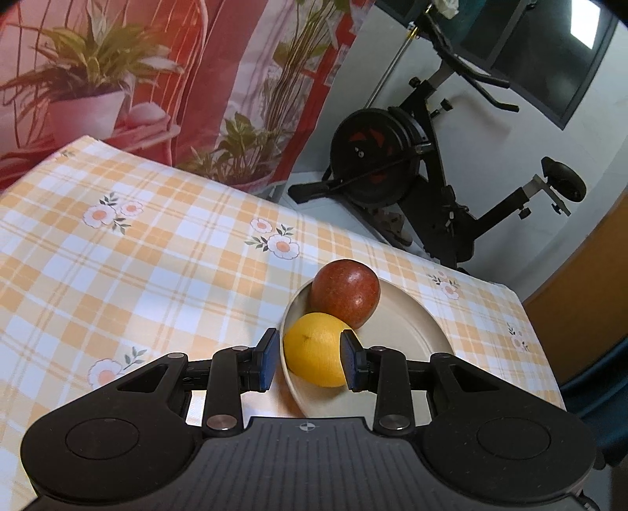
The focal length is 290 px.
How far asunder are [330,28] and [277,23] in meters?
0.196

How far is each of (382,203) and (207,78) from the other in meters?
0.984

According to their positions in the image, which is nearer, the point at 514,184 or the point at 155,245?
the point at 155,245

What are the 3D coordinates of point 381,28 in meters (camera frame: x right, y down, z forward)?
(0.353, -1.143, 1.031)

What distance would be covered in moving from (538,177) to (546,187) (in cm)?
4.8

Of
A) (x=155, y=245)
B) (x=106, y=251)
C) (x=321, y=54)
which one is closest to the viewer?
(x=106, y=251)

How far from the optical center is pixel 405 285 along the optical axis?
0.378 metres

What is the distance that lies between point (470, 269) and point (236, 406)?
1504 mm

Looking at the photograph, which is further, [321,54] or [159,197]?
[321,54]

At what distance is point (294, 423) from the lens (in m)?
0.061

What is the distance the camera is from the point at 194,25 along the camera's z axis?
1.148ft

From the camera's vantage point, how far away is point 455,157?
1.218 m

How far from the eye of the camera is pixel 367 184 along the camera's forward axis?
1306mm

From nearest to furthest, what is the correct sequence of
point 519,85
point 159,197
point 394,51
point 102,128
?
1. point 159,197
2. point 102,128
3. point 519,85
4. point 394,51

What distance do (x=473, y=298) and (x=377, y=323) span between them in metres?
0.239

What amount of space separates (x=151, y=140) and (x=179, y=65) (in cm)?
15.9

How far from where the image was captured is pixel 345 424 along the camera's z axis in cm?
6.1

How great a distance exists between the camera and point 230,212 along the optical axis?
33.9cm

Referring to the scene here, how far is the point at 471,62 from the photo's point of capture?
1.080 metres

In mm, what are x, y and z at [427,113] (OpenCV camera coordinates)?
(489, -624, 1010)

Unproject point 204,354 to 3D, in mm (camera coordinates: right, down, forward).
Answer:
(-80, 68, 212)

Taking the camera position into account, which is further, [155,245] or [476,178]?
[476,178]

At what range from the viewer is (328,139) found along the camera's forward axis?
1.437 metres
